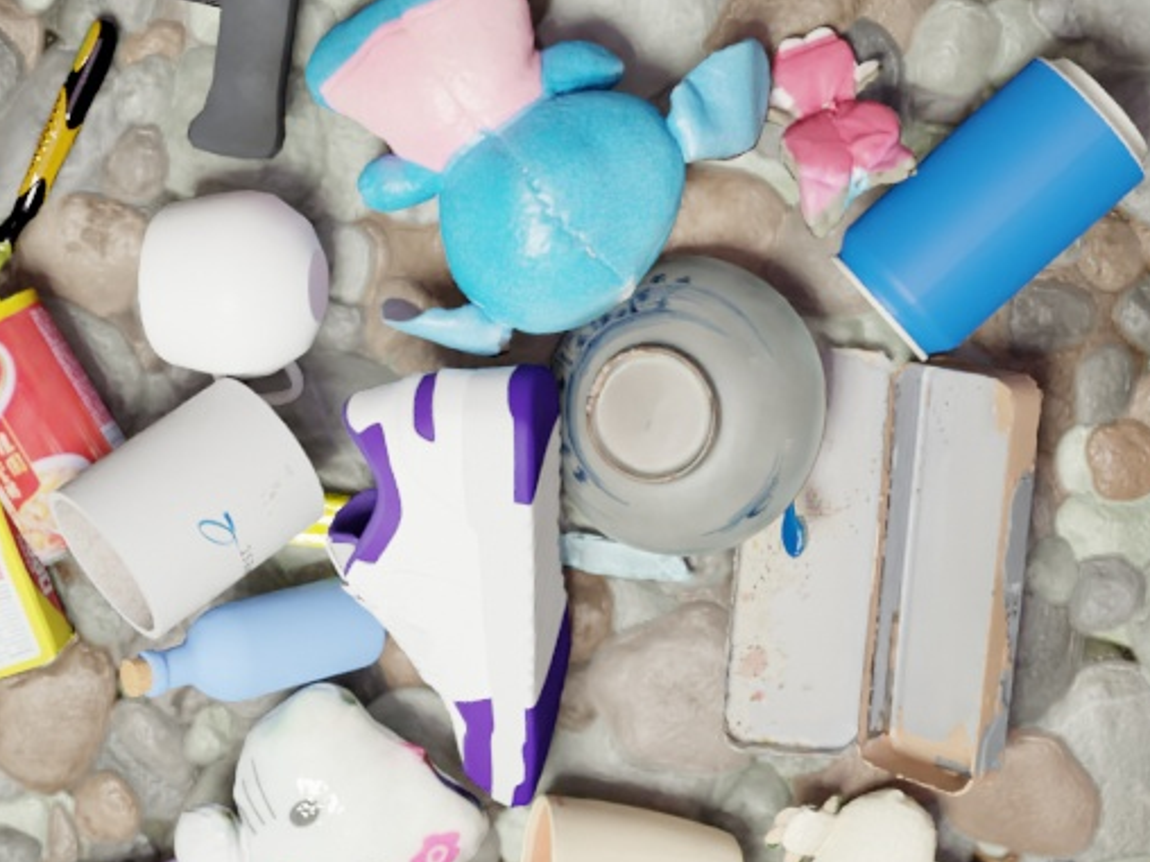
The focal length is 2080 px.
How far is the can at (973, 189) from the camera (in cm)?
100.3
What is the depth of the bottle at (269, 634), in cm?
101.6
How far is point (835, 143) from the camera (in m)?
0.988
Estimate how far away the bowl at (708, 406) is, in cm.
100.8
